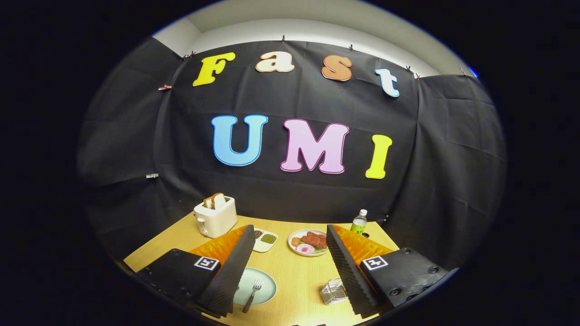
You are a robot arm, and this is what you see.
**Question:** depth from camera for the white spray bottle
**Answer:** Can't see any white spray bottle

**Question:** How much is the distance from the spot at pixel <397, 113> to the white toaster at <215, 217>?
**Answer:** 116.9 centimetres

**Question:** Give the pixel coordinates of the small divided dish.
**Answer:** <264, 239>

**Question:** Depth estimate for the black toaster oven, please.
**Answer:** Not in the image

**Question:** How far is the spot at pixel <180, 123> from me, looking through this camera?
**Answer:** 68.9 centimetres

**Question:** Give a pixel on the green bottle, and its distance along the optical axis in cm.
**Answer:** <358, 222>, 51.5 centimetres

